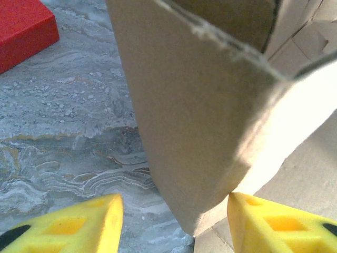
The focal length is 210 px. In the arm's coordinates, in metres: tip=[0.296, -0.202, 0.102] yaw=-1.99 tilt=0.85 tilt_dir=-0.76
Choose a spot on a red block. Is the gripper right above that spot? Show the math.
Red block: pixel (21, 27)
Going straight down, the gripper lands at: (136, 202)
Gap right in the image: about -0.099 m
Gap up in the image: about 0.120 m
Image right, in the arm's axes = (cos(yaw), sin(yaw)) = (cos(-1.99), sin(-1.99)) = (-0.407, -0.913)
Image up, in the arm's axes = (-sin(yaw), cos(yaw)) = (0.913, -0.407)
Move = gap right * image right + gap up * image up = -0.099 * (-0.407, -0.913) + 0.120 * (0.913, -0.407) = (0.150, 0.042) m
Goal = tip + move = (0.296, -0.202) + (0.150, 0.042) = (0.446, -0.160) m
Distance to move = sqrt(0.150^2 + 0.042^2) = 0.156 m
Lined up (within 0.02 m)? 0.156 >= 0.02, so no
